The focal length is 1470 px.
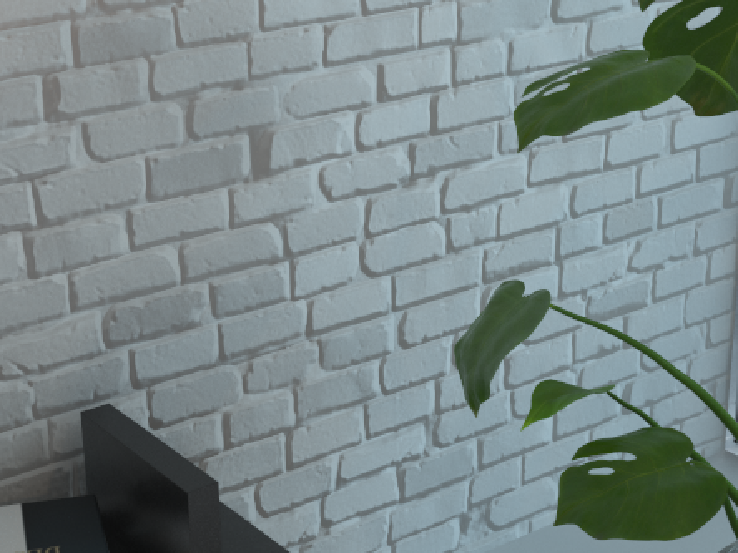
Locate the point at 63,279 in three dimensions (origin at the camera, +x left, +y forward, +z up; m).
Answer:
(0.36, 1.71, 0.00)

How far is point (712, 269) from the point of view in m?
2.48

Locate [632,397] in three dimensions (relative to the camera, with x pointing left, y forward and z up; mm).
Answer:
(-422, 2444, -195)

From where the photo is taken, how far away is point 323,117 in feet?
6.20

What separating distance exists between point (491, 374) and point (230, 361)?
51 centimetres

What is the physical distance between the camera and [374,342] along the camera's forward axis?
6.75ft

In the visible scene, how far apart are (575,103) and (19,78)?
2.09 feet

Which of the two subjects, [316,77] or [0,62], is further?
[316,77]

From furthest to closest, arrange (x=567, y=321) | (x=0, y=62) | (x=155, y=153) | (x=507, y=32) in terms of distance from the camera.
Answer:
(x=567, y=321)
(x=507, y=32)
(x=155, y=153)
(x=0, y=62)

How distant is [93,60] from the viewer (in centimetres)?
166

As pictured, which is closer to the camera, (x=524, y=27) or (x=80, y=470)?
(x=80, y=470)

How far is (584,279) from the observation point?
2.29 meters

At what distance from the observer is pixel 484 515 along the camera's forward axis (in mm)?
2300

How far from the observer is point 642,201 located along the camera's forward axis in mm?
2325

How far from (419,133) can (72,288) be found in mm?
545

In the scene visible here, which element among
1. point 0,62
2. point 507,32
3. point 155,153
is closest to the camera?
point 0,62

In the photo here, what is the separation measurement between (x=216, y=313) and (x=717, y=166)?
951mm

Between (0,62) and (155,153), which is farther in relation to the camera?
(155,153)

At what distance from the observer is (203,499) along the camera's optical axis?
159 cm

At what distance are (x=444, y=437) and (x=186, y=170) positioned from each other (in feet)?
2.12

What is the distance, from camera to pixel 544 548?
233 centimetres

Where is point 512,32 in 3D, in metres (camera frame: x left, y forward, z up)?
(-0.20, 2.06, 0.34)

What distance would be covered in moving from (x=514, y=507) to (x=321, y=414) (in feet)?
1.49
